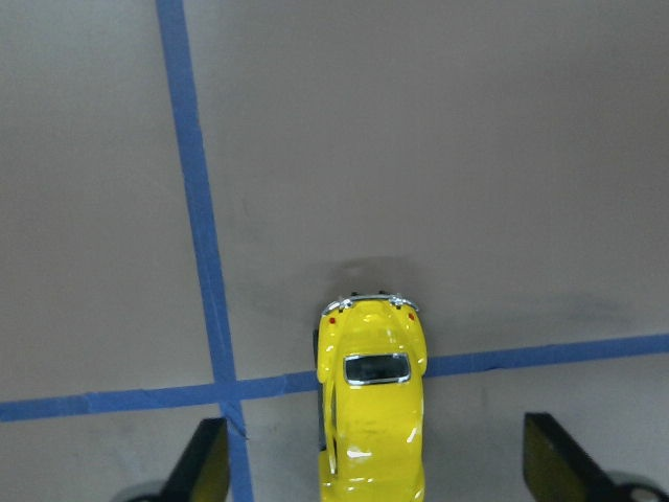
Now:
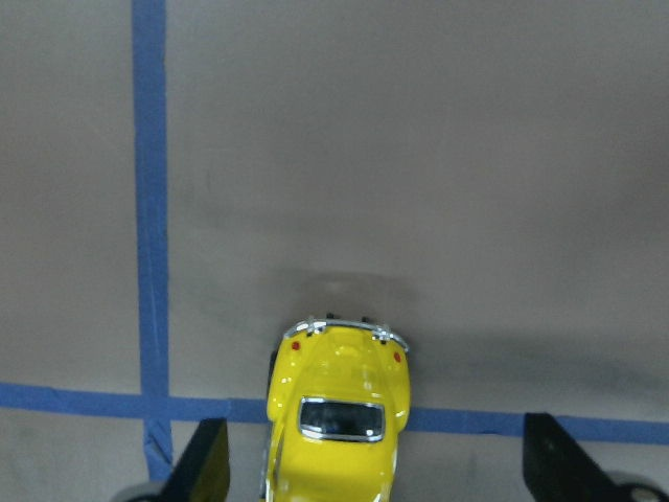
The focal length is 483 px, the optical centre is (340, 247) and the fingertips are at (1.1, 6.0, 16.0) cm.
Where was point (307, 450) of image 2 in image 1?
[355, 395]
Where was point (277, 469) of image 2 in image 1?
[334, 416]
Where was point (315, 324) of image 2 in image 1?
[344, 302]
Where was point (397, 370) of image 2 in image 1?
[413, 326]
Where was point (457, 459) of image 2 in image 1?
[471, 394]
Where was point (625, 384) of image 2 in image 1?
[593, 311]
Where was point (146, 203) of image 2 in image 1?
[199, 231]
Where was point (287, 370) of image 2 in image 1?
[329, 340]
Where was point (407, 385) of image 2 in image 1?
[422, 337]
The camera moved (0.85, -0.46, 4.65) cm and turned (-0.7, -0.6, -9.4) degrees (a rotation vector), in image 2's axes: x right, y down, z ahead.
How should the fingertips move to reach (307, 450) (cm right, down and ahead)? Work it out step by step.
Match in image 1: (355, 395)
Lens distortion: small
With the camera's turn undone = (355, 395) rotated by (0.7, 0.6, 9.4) degrees = (336, 389)
Disparity in y = 389 - 450 = -61 px
Pixels from centre = 389 - 247 = 142 px
Depth = (focal length · move down - pixels from centre · move ahead) / disparity = (483 · (-0.46) - 142 · 4.65) / (-61) = (-222.18 - 660.3) / (-61) = -882.48 / (-61) = 14.5 cm
Right of the camera = (x - centre x) · depth / focal length = (307 - 340) · 14.5 / 483 = -1.0 cm
Down from the camera = (y - centre y) · depth / focal length = (450 - 247) · 14.5 / 483 = 6.1 cm
Offset = (right, down, depth) - fingertips = (-1.0, 6.1, 14.5) - (1.1, 6.0, 16.0) = (-2.1, 0.1, -1.5) cm
If I closed now, would that point be between the fingertips? maybe
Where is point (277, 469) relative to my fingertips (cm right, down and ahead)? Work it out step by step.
Match in image 1: (334, 416)
Lens distortion: small
With the camera's turn undone = (334, 416) rotated by (0.7, 0.6, 9.4) degrees = (312, 407)
Disparity in y = 407 - 469 = -62 px
Pixels from centre = 407 - 247 = 160 px
Depth = (focal length · move down - pixels from centre · move ahead) / disparity = (483 · (-0.46) - 160 · 4.65) / (-62) = (-222.18 - 744) / (-62) = -966.18 / (-62) = 15.6 cm
Right of the camera = (x - centre x) · depth / focal length = (277 - 340) · 15.6 / 483 = -2.0 cm
Down from the camera = (y - centre y) · depth / focal length = (469 - 247) · 15.6 / 483 = 7.2 cm
Offset = (right, down, depth) - fingertips = (-2.0, 7.2, 15.6) - (1.1, 6.0, 16.0) = (-3.1, 1.2, -0.4) cm
If I closed now, would that point be between the fingertips? maybe
